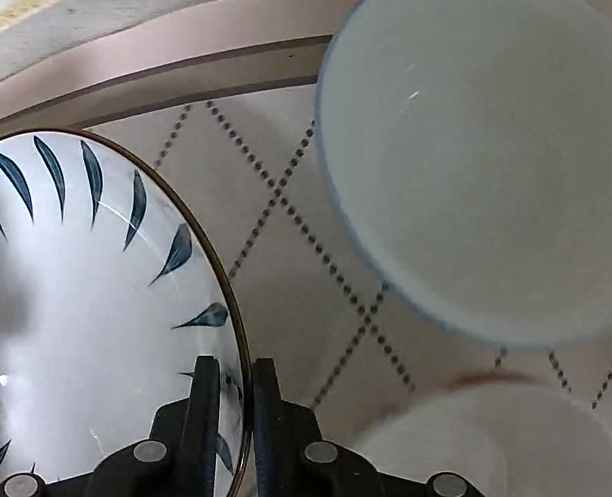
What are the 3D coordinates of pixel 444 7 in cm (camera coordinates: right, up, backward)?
(5.1, 8.3, -12.3)

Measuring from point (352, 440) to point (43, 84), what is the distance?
0.840 ft

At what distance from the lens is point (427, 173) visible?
0.161 m

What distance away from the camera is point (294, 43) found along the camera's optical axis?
0.590 feet

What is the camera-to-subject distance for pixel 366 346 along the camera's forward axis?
171 millimetres

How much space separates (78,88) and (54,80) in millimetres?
22

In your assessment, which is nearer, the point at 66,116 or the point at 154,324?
the point at 154,324

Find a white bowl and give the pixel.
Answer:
(493,155)

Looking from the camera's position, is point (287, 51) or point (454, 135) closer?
point (454, 135)

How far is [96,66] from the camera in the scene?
0.194 m

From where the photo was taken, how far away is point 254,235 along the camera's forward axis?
179 millimetres

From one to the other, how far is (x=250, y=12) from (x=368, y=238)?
0.138m

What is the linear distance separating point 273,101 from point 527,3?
11.8cm

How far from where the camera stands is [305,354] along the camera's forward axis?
0.174m

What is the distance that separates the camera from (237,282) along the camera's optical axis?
0.588ft

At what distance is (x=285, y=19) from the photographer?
180 mm

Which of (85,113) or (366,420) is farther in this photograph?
(85,113)

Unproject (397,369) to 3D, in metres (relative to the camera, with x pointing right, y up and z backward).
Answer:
(0.039, -0.050, -0.168)
